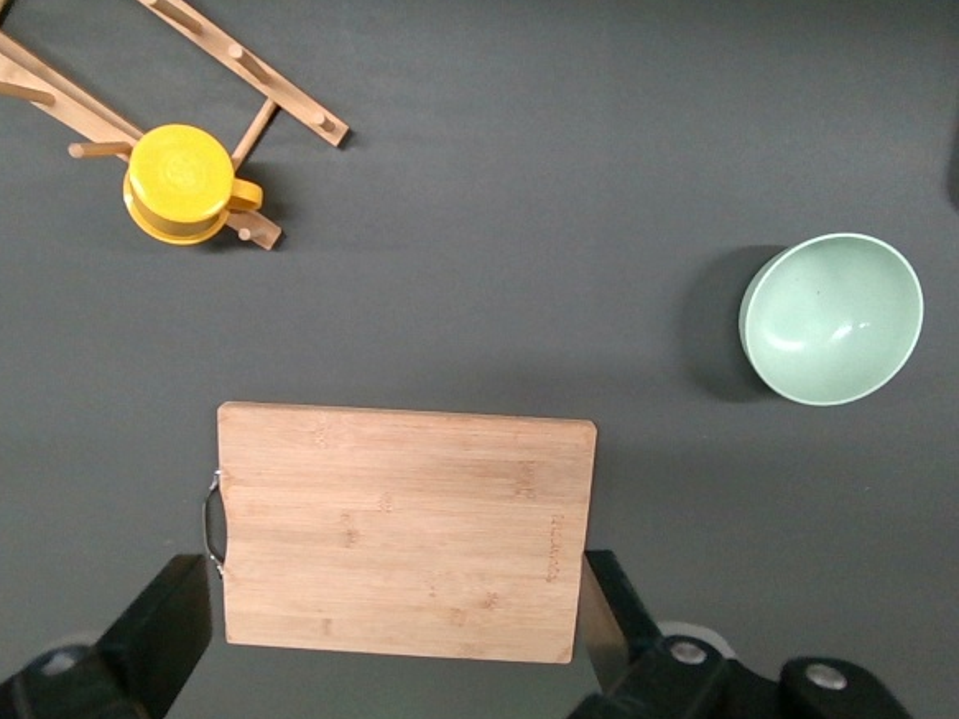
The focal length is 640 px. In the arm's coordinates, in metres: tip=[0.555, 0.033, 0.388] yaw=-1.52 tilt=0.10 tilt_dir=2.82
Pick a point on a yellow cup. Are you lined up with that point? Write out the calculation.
Yellow cup: pixel (181, 188)
Going straight down, the gripper lands at: (443, 340)
Gap right in the image ≈ -0.170 m
Gap up in the image ≈ 0.125 m
Image right, in the arm's axes = (cos(yaw), sin(yaw)) = (cos(-1.52), sin(-1.52)) = (0.051, -0.999)
Image up, in the arm's axes = (-sin(yaw), cos(yaw)) = (0.999, 0.051)
Move = gap right × image right + gap up × image up = -0.170 × (0.051, -0.999) + 0.125 × (0.999, 0.051) = (0.116, 0.176) m
Target = tip + move = (0.555, 0.033) + (0.116, 0.176) = (0.671, 0.209) m
Length of the move = √(0.116² + 0.176²) = 0.211 m
Lined up (within 0.02 m)? 0.211 ≥ 0.02, so no
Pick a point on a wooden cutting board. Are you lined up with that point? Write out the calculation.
Wooden cutting board: pixel (408, 533)
Going straight down, the gripper lands at: (443, 340)
Gap right in the image ≈ -0.035 m
Gap up in the image ≈ -0.175 m
Image right, in the arm's axes = (cos(yaw), sin(yaw)) = (cos(-1.52), sin(-1.52)) = (0.051, -0.999)
Image up, in the arm's axes = (-sin(yaw), cos(yaw)) = (0.999, 0.051)
Move = gap right × image right + gap up × image up = -0.035 × (0.051, -0.999) + (-0.175) × (0.999, 0.051) = (-0.177, 0.026) m
Target = tip + move = (0.555, 0.033) + (-0.177, 0.026) = (0.378, 0.059) m
Length of the move = √((-0.177)² + 0.026²) = 0.179 m
Lined up (within 0.02 m)? 0.179 ≥ 0.02, so no
